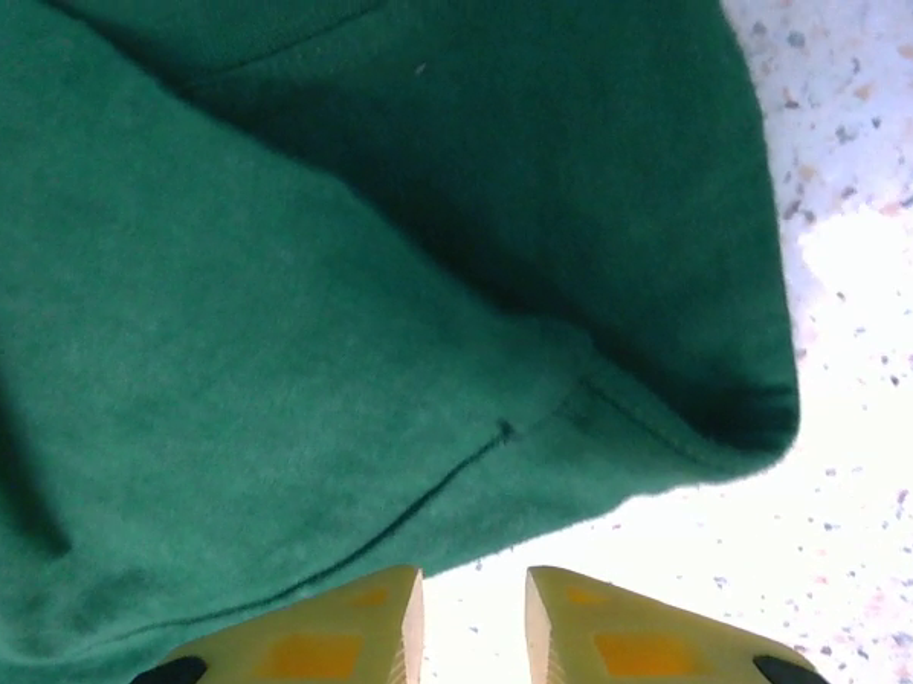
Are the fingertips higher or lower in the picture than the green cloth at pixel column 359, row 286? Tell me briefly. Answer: The fingertips are lower in the picture.
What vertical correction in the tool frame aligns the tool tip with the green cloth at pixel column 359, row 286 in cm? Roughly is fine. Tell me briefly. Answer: You need 4 cm up.
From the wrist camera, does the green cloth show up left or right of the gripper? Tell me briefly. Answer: I'd say left.
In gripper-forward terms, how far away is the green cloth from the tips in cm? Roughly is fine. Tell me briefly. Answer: About 4 cm.
